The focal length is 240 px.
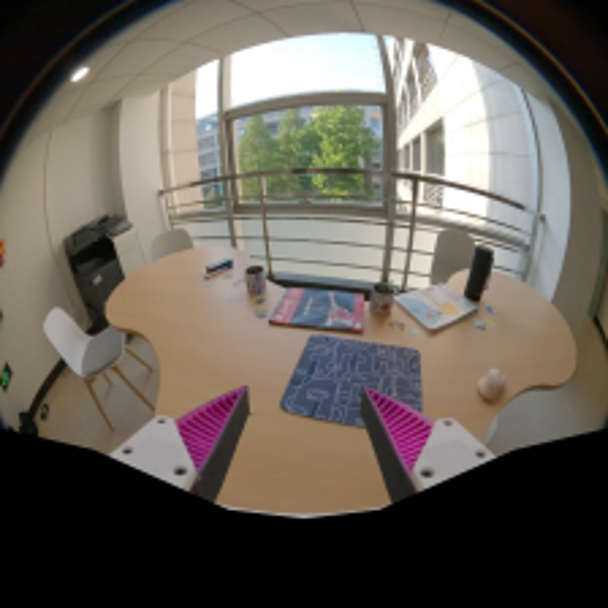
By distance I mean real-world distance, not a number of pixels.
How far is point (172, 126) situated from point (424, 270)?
353.6 centimetres

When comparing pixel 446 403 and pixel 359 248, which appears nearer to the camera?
pixel 446 403

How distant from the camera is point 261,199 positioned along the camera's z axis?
79.35 inches

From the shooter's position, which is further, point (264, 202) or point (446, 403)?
point (264, 202)

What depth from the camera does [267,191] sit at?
202.1 cm

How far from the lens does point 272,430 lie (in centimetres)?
43.0

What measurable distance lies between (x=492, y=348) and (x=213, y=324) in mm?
903

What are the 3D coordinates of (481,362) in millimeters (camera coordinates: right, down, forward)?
(503, 168, 515)

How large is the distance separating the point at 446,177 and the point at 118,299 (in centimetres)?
250.8

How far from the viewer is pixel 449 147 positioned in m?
1.465

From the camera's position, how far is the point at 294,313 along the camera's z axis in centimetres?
75.1

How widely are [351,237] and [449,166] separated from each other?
3.873 ft

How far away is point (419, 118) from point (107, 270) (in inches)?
114.47

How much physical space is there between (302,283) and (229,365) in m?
1.767

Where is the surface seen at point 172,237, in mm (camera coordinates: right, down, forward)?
(-1071, -534, 1664)

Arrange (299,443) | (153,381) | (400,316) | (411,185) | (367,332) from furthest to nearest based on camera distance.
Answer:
(411,185) → (153,381) → (400,316) → (367,332) → (299,443)

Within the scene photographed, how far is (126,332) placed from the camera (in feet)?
2.411

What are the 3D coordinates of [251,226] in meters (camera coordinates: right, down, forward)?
(-0.544, -0.784, 2.308)

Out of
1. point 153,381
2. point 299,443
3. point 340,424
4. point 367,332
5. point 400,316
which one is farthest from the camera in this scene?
point 153,381

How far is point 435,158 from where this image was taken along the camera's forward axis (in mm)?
1527

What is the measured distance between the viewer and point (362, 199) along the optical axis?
71.98 inches

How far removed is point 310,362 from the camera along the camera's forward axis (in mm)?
582

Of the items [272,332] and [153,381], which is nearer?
[272,332]
